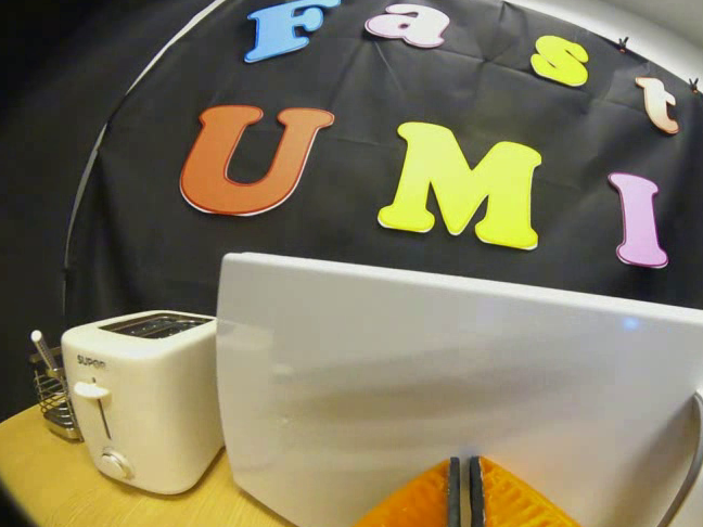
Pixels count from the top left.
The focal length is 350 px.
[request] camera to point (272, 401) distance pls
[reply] Approx. 20.4 centimeters.
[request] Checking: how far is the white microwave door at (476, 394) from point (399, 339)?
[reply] Approx. 4.4 centimeters.
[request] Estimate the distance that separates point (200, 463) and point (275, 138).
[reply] Approx. 68.8 centimeters.
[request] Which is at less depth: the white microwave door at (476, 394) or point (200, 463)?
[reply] The white microwave door at (476, 394).
